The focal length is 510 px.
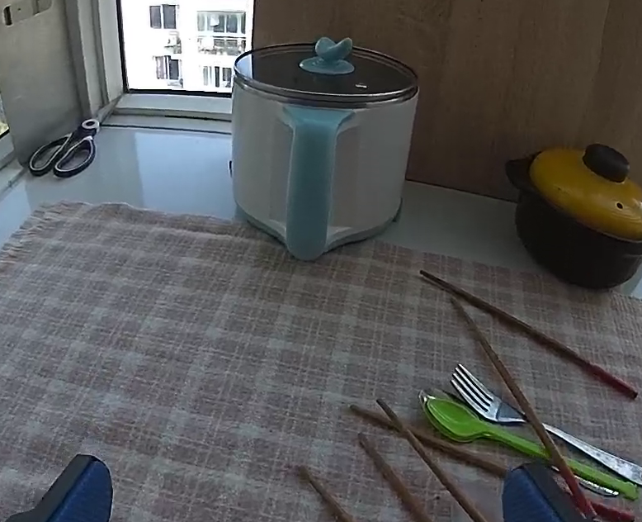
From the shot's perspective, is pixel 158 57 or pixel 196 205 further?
pixel 158 57

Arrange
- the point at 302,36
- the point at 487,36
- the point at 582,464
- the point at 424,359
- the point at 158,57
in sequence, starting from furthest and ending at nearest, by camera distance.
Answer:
the point at 158,57 → the point at 302,36 → the point at 487,36 → the point at 424,359 → the point at 582,464

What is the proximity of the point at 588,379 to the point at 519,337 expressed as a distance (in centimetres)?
7.1

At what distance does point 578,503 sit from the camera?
28.3 centimetres

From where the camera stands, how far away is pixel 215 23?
642 millimetres

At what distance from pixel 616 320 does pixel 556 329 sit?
0.08 m

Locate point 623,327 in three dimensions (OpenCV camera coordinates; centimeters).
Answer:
(29.4, 5.6, 43.0)

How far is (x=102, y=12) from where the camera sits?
1.991ft

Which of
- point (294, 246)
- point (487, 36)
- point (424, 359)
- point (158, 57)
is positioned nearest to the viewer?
point (424, 359)

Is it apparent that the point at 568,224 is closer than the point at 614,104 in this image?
Yes

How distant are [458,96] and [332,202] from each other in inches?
8.73

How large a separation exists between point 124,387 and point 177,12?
0.54 metres

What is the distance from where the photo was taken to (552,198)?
1.472 feet

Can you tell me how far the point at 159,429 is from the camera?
0.31 m

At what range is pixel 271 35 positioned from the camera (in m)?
0.53

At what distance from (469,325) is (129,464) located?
0.938 feet

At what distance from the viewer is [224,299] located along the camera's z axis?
0.41 metres

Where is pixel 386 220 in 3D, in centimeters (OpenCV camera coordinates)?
(6.4, -4.1, 49.8)

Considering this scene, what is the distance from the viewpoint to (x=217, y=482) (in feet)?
0.94

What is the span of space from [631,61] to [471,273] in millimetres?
320

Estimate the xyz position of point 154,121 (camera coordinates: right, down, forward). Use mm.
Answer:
(-234, -204, 686)

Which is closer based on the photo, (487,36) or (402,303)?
(402,303)

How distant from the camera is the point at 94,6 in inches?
23.31
